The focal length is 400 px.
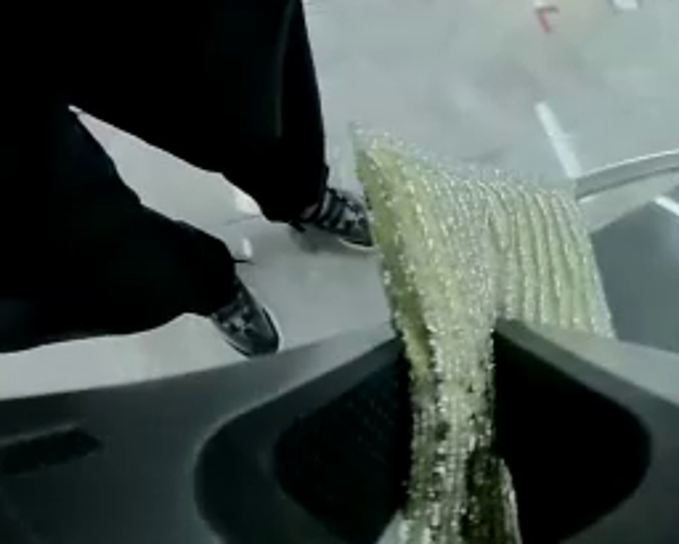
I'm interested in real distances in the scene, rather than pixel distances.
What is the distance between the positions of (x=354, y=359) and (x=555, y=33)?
4.242 feet

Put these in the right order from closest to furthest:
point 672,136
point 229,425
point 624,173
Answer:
point 229,425 → point 624,173 → point 672,136

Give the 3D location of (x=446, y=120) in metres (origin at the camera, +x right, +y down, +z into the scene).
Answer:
(0.265, -0.380, 0.944)

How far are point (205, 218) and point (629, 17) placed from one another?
58.12 inches

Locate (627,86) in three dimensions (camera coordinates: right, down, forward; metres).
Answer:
(0.864, -0.523, 0.898)

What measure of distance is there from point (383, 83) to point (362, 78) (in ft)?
0.196

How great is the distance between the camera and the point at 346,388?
0.271ft

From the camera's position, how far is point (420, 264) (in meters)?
0.104

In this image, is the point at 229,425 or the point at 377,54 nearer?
the point at 229,425

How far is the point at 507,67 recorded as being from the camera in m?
0.945

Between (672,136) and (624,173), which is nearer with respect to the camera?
(624,173)

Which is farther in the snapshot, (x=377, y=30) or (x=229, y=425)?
(x=377, y=30)

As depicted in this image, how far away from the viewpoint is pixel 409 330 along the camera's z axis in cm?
10.4

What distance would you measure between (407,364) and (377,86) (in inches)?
39.66

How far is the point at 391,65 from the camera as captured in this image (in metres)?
0.977

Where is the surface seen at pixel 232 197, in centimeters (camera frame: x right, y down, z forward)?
(-24.8, -15.9, 93.8)

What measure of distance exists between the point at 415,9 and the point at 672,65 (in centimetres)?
92.4

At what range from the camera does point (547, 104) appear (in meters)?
0.921

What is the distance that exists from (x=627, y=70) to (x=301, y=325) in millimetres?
1190

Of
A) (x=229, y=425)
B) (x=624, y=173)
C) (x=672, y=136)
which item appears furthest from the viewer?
(x=672, y=136)

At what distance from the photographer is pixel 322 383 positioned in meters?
0.083

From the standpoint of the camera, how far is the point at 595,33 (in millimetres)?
927

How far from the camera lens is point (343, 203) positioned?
84.2 centimetres
